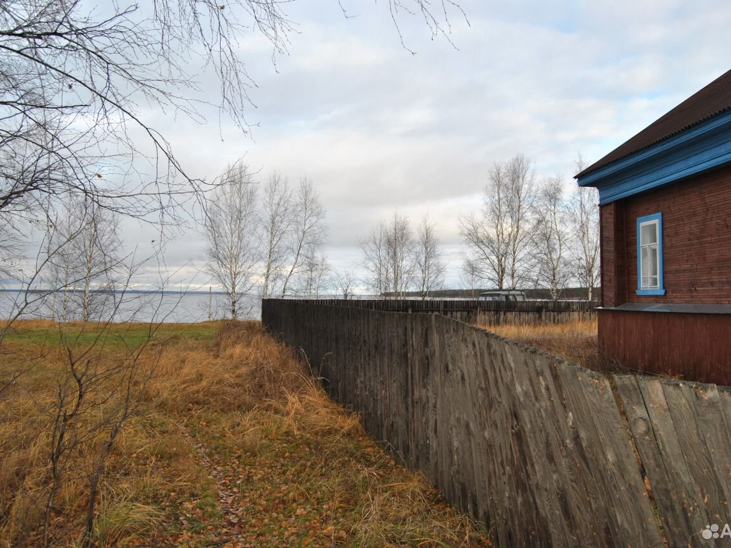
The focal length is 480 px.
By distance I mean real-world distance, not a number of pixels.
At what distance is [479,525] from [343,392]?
3718 millimetres

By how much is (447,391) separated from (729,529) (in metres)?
2.17

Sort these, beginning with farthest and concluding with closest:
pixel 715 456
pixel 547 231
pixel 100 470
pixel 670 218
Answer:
1. pixel 547 231
2. pixel 670 218
3. pixel 100 470
4. pixel 715 456

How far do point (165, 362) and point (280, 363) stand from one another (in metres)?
2.00

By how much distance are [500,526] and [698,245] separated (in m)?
7.96

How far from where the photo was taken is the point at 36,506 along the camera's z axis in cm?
307

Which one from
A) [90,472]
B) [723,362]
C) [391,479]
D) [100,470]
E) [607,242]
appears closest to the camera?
[100,470]

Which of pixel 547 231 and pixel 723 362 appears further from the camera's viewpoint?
pixel 547 231

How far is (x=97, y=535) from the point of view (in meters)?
2.93

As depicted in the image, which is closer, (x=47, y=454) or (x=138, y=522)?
(x=138, y=522)

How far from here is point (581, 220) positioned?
3043cm

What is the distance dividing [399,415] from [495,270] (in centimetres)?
2840

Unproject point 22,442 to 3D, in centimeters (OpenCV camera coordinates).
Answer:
(-282, 138, 388)

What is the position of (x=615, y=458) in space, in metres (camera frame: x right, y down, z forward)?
(1.07, 0.79, 2.06)

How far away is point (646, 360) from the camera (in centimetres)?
942

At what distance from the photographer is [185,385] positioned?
7062 millimetres

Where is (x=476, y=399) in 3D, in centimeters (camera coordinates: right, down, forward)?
(75, 86, 325)

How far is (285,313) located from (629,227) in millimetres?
8139

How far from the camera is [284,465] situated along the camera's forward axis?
179 inches

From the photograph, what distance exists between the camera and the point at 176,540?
3090mm

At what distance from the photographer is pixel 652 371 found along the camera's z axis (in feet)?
30.2

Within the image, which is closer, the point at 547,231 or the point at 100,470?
the point at 100,470

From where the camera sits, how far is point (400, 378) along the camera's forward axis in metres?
4.73
